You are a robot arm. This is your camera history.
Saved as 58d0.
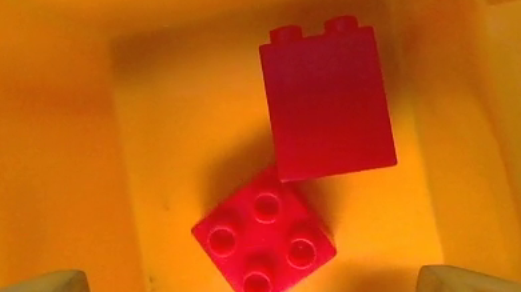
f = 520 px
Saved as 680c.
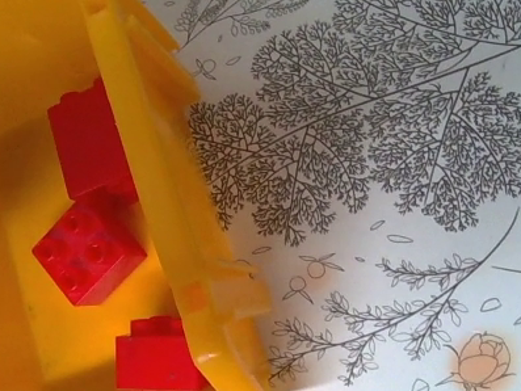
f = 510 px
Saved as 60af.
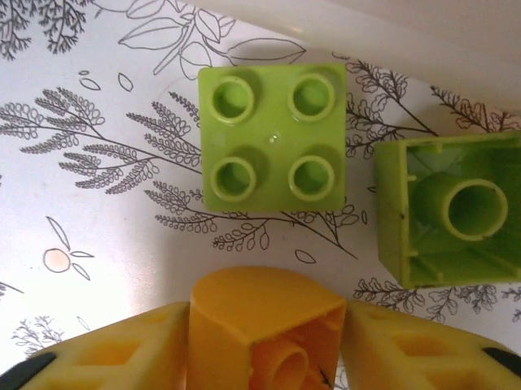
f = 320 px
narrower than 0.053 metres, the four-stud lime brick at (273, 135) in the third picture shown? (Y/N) Y
